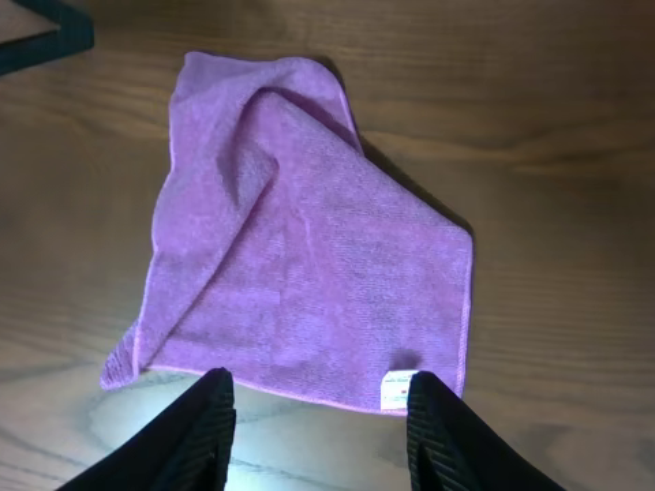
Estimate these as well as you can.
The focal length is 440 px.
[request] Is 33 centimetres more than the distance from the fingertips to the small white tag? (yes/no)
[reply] Yes.
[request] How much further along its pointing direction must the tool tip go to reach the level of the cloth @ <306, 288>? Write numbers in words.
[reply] Twenty-one centimetres.
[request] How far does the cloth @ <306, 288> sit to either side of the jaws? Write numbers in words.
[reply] One centimetre left.
